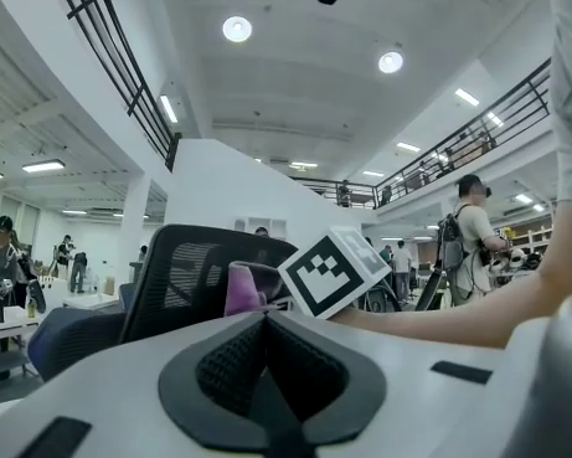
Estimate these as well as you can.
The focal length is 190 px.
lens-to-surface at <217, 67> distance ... 3.53 meters.
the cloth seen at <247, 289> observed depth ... 0.21 meters.
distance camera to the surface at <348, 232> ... 0.17 meters.
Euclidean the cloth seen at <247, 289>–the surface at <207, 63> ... 5.51 meters.
